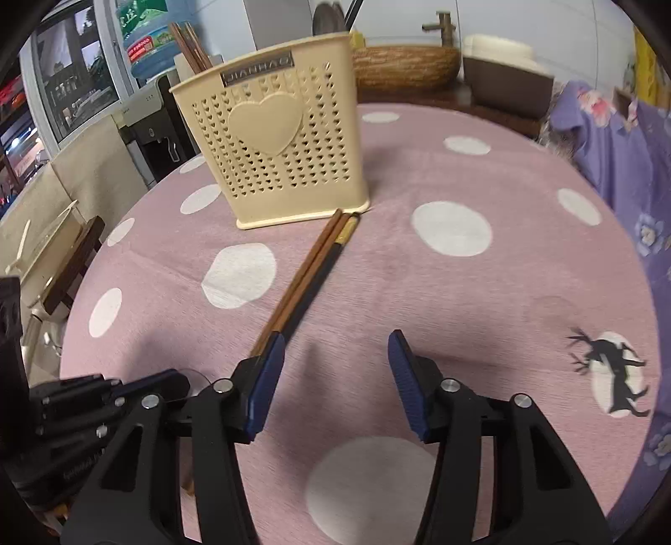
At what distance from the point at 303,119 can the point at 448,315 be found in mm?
165

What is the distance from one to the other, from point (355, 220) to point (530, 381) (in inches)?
7.06

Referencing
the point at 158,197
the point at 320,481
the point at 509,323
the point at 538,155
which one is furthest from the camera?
the point at 158,197

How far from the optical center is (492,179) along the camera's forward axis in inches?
9.37

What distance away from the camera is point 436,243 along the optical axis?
0.622ft

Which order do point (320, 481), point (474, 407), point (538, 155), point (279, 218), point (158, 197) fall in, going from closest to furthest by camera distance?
point (474, 407) < point (320, 481) < point (279, 218) < point (538, 155) < point (158, 197)

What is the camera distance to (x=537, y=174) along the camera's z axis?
23.7 cm

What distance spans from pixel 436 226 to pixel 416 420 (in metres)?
0.169

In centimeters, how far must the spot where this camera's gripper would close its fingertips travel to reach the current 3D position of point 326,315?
3.8

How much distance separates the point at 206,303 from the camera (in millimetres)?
188

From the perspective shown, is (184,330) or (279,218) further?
(279,218)

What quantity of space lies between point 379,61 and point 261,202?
21.42 inches

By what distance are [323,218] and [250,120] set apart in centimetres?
10.9

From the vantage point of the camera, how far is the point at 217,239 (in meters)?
0.242

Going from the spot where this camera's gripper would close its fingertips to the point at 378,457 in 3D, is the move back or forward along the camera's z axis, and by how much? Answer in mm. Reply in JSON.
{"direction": "back", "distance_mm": 25}

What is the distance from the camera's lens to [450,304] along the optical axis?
0.506 feet

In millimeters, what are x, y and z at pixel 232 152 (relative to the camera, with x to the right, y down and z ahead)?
(-83, -95, 180)

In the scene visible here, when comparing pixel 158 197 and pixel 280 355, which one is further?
pixel 158 197

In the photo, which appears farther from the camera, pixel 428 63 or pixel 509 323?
pixel 428 63

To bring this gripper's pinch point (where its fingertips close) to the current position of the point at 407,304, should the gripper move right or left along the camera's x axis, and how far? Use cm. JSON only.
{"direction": "right", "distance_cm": 4.5}

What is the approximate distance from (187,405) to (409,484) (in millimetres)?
108

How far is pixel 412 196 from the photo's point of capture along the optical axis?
0.762ft

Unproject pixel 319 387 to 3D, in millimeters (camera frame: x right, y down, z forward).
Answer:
(-9, 65, 135)

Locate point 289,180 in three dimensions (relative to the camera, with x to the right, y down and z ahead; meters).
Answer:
(-0.039, -0.075, 0.204)

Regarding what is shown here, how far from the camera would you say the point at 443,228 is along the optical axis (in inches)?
7.83

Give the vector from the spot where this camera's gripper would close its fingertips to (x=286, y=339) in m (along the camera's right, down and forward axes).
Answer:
(-0.032, 0.006, 0.027)

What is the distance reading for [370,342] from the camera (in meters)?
0.148
